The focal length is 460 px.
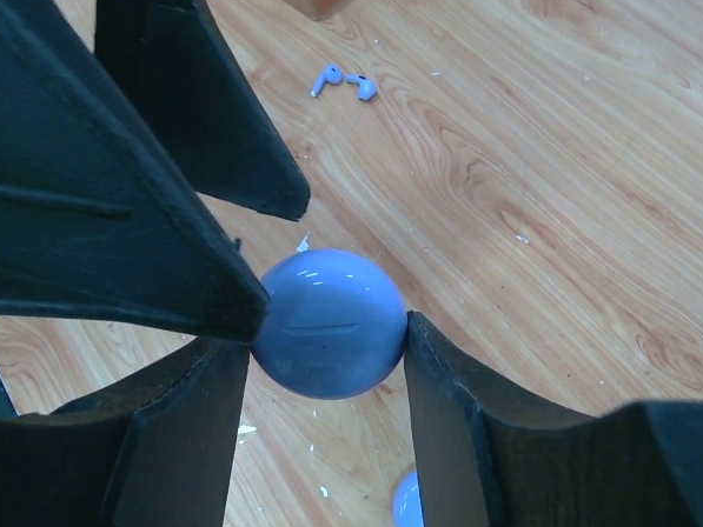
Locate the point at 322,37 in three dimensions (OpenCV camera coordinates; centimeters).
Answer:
(-2.7, -20.7, 41.5)

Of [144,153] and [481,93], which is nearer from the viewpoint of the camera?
[144,153]

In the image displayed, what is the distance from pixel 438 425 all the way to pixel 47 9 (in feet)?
0.334

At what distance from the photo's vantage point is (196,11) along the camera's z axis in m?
0.132

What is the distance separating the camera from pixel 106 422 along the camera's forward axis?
62mm

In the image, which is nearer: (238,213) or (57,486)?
(57,486)

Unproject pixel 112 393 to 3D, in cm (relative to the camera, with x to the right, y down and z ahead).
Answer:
(-4.3, 2.4, 8.2)

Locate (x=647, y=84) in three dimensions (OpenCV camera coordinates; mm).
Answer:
(245, -149, 377)

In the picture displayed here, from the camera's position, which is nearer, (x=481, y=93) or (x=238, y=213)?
(x=238, y=213)

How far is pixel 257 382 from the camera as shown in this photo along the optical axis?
306 mm

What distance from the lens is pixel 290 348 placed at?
13.2 cm

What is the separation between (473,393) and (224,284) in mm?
52

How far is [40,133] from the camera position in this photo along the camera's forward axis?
0.074 m

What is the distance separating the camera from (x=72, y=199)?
0.262 feet

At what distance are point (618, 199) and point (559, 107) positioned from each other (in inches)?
3.58

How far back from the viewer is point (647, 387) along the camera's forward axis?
0.956 ft

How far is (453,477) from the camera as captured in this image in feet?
0.277

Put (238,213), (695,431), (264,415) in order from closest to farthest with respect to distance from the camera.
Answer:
(695,431) → (264,415) → (238,213)

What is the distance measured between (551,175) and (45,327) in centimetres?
39.3

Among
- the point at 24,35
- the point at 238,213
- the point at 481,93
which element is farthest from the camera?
the point at 481,93

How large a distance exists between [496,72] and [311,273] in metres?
0.339

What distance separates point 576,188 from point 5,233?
0.356m

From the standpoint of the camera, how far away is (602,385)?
29.3 centimetres
